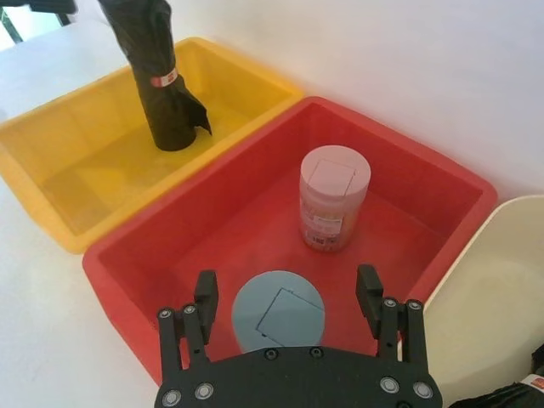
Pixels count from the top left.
In this image, the depth of the surface at (419, 385) is roughly 9.8 cm.
Measured from the camera, the surface at (415, 84) is 26.7 cm away.
The distance between the camera and the surface at (531, 236) comes out to 24.8 cm.
The distance between the camera and the surface at (399, 223) comes out to 29.9 cm.
The camera sees the surface at (157, 146) at a depth of 36.7 cm.
The surface at (93, 361) and the surface at (415, 84) are 32.6 cm apart.
